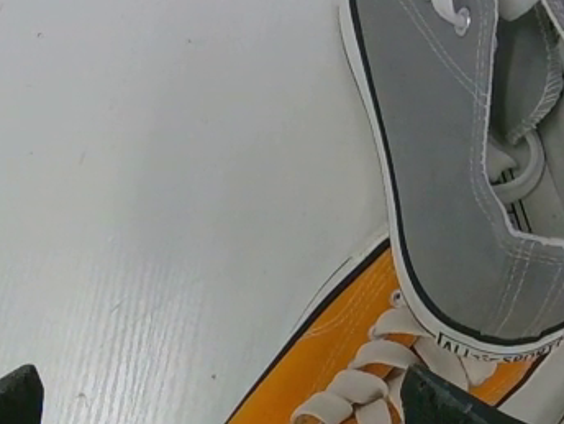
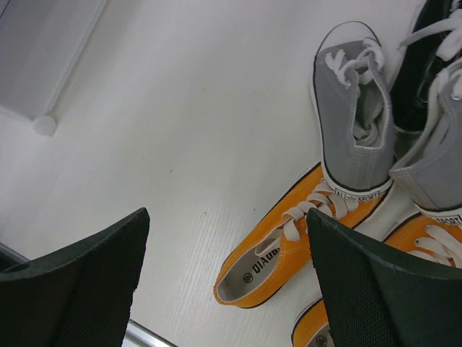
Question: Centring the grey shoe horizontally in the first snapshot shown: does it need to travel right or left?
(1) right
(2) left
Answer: (2)

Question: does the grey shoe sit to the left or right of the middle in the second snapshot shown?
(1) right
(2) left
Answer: (1)

